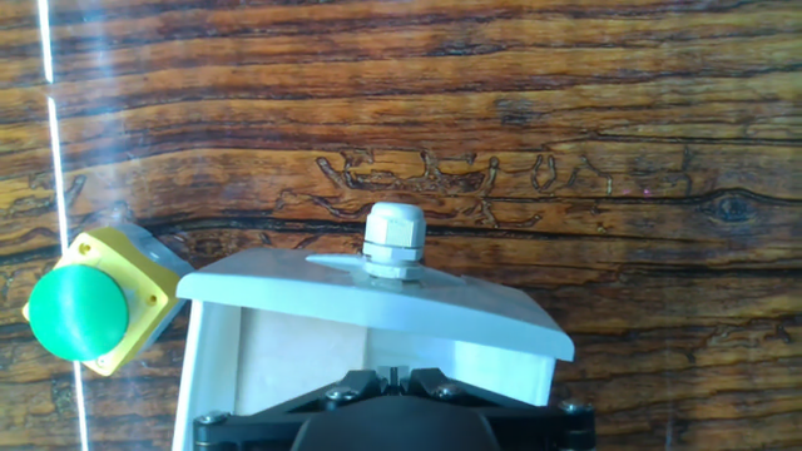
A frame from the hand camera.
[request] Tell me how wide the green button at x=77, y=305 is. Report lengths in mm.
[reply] 57 mm
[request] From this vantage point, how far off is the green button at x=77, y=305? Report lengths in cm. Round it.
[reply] 34 cm
